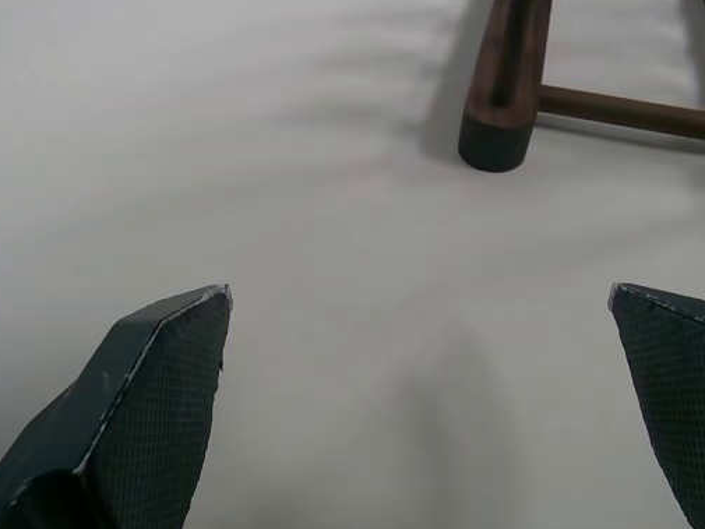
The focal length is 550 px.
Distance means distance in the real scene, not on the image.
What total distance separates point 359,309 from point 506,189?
0.233ft

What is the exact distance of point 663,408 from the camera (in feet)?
0.28

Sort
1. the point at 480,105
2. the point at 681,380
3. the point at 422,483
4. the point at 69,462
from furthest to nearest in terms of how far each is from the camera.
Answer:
the point at 480,105 → the point at 422,483 → the point at 681,380 → the point at 69,462

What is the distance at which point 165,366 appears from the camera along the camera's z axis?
0.244 feet

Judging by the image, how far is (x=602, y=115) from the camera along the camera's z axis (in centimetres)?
19.2

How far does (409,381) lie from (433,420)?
12 mm

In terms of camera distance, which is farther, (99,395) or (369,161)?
(369,161)

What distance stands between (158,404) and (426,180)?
13.8 cm

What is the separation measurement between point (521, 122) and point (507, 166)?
0.056 ft

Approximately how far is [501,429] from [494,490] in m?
0.01

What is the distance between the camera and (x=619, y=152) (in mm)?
201

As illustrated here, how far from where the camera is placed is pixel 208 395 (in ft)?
0.30

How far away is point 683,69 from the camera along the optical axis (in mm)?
243

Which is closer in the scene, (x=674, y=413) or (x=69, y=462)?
(x=69, y=462)

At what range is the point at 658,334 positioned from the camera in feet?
0.28

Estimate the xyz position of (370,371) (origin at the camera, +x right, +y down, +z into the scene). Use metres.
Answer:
(0.005, 0.028, 0.145)

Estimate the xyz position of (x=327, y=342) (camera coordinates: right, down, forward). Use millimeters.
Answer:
(-7, 21, 150)

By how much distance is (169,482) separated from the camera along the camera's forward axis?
7.4cm

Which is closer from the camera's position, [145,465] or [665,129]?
[145,465]

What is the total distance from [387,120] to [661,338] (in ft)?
0.48

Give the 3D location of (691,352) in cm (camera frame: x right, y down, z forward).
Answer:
(4.8, 1.3, 7.6)

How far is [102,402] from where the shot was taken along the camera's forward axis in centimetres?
6.3

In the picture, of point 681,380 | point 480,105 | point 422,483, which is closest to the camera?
point 681,380
